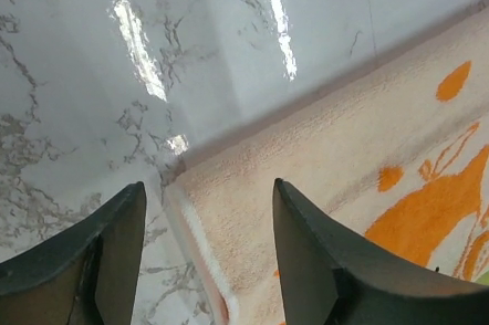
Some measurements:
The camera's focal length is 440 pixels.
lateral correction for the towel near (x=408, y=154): right 108 millimeters
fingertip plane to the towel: 61 millimeters
